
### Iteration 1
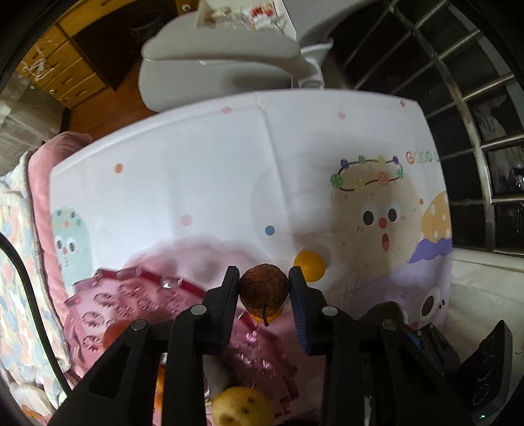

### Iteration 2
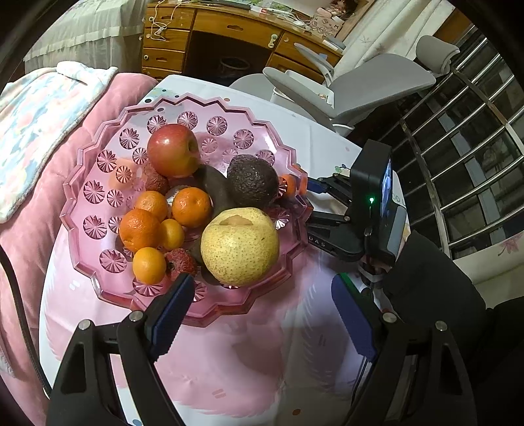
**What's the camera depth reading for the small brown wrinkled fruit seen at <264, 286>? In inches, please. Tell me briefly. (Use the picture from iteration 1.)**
Somewhere near 4.4 in.

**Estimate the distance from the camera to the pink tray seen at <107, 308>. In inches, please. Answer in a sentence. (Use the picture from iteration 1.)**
Its depth is about 6.3 in.

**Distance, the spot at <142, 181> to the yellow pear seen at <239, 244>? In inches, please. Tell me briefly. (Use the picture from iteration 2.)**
Roughly 6.8 in in a straight line.

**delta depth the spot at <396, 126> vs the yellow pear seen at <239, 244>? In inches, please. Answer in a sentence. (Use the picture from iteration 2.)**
The spot at <396, 126> sits 20.9 in further back.

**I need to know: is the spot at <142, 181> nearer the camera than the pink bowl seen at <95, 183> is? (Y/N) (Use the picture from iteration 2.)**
N.

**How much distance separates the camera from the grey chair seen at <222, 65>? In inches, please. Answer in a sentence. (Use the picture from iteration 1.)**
The depth is 15.4 in.

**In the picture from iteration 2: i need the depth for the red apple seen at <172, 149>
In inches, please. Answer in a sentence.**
It's about 7.5 in away.

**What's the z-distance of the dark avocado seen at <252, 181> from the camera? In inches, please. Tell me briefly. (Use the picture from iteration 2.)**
About 8.1 in.

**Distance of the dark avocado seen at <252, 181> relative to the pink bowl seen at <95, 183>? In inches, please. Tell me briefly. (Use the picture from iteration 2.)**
Approximately 7.1 in.

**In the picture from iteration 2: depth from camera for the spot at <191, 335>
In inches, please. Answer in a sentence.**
The spot at <191, 335> sits about 7.5 in away.

